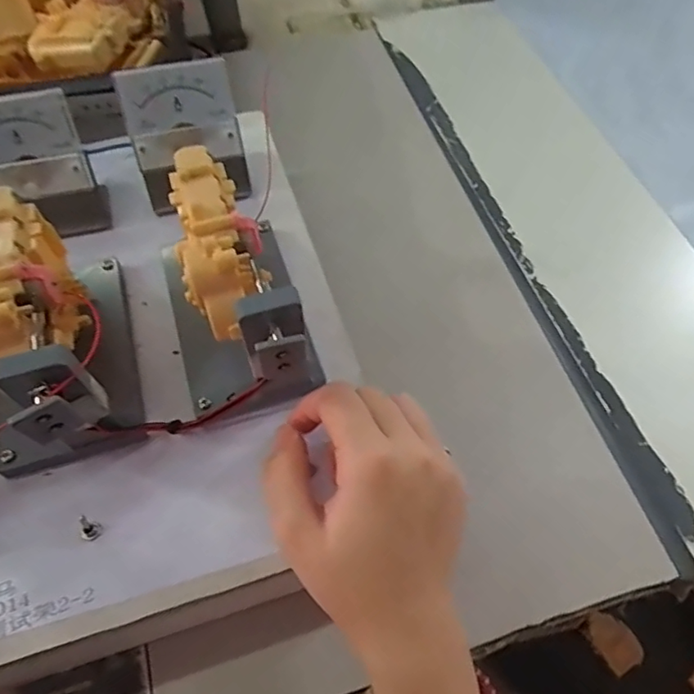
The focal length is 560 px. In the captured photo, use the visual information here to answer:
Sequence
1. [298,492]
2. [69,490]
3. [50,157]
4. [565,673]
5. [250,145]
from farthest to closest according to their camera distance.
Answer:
[565,673] > [250,145] > [50,157] > [69,490] > [298,492]

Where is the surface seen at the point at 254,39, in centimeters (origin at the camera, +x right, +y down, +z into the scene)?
(-9.7, -32.2, 59.2)

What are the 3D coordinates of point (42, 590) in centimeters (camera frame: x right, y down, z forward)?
(-13.6, 10.9, 25.2)

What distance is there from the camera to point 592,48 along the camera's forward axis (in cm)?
61.8

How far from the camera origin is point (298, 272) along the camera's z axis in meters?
0.340

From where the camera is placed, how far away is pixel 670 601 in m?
0.970

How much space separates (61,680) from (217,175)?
0.897 feet

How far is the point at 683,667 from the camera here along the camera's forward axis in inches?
37.08

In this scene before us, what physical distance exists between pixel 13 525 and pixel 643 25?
2.530 ft

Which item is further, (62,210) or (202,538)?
(62,210)

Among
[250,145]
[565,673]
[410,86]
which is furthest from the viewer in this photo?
[565,673]

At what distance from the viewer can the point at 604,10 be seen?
665mm

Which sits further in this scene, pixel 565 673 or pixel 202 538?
pixel 565 673

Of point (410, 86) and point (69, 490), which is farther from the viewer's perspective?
point (410, 86)

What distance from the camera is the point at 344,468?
0.774 feet

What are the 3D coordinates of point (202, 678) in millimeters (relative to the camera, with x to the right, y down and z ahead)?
(-76, 175, 297)

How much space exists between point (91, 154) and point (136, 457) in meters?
0.206

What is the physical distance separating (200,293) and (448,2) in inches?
22.53

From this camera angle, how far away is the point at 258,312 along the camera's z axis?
0.760 feet

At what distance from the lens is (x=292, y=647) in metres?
0.304

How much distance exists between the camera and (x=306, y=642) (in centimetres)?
30.5

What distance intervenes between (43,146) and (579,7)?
0.634 metres

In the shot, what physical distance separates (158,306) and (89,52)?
211mm
